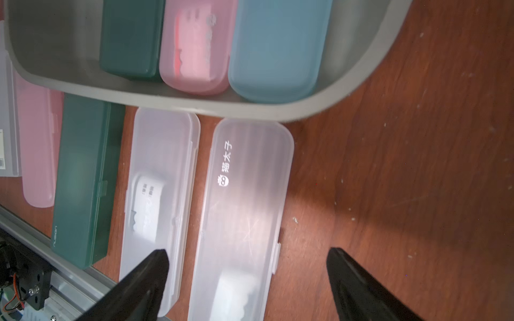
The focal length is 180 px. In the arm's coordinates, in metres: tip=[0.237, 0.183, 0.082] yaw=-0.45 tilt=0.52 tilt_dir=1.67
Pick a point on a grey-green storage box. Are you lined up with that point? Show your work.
Grey-green storage box: at (195, 104)
Spot straight below the gripper: (275, 214)
Gap right in the image ≈ -0.042 m
Gap up in the image ≈ 0.083 m
Image right, in the arm's axes = (cos(yaw), sin(yaw)) = (cos(-0.45), sin(-0.45)) = (0.900, -0.435)
Image up, in the arm's axes = (-sin(yaw), cos(yaw)) = (0.435, 0.900)
Move = gap right × image right + gap up × image up = -0.042 × (0.900, -0.435) + 0.083 × (0.435, 0.900) = (-0.002, 0.093) m
New position = tip + move = (0.237, 0.183) + (-0.002, 0.093) = (0.235, 0.276) m
Distance to move = √((-0.002)² + 0.093²) = 0.093 m
Lined up (within 0.02 m)? 0.093 ≥ 0.02, so no
